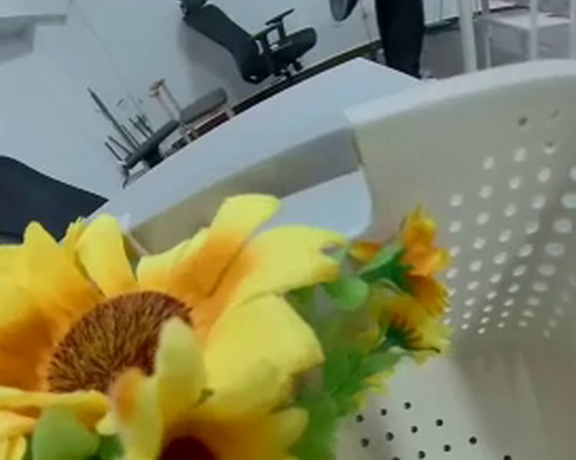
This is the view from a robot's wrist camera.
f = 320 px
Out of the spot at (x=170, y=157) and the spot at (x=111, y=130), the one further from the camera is the spot at (x=111, y=130).
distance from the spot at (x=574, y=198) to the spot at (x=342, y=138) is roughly 8.1 centimeters
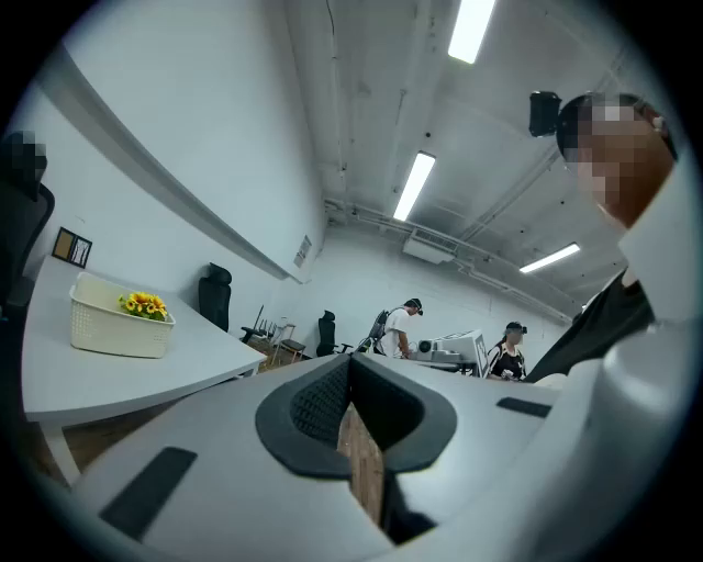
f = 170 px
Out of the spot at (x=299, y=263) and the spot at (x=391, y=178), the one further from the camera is the spot at (x=299, y=263).
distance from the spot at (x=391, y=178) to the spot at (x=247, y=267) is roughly 229.1 centimeters
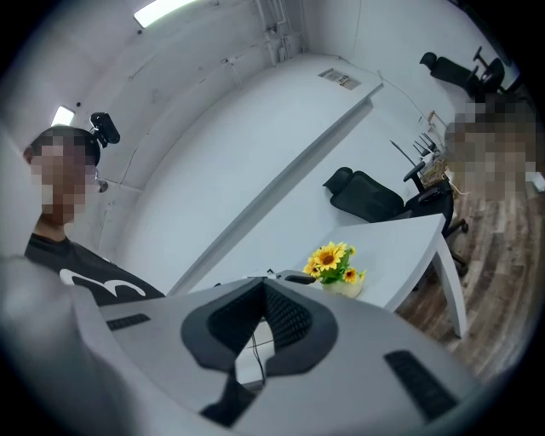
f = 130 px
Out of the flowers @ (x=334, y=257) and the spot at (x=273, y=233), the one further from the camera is the spot at (x=273, y=233).
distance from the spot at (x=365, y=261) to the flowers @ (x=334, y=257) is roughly 18.7 centimeters
